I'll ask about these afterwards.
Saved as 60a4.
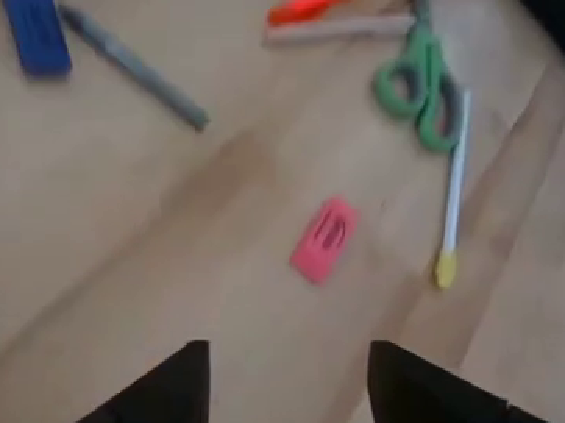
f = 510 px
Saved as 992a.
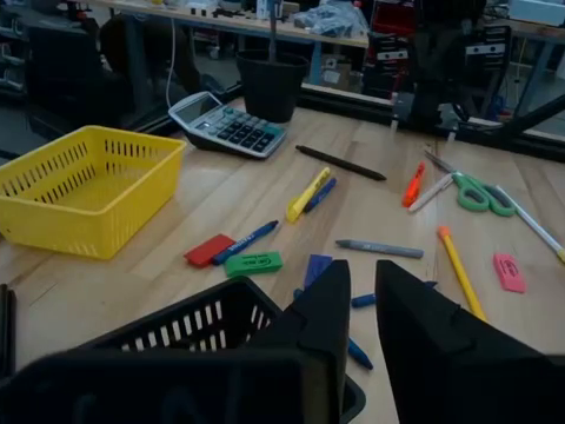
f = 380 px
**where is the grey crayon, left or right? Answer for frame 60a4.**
Left

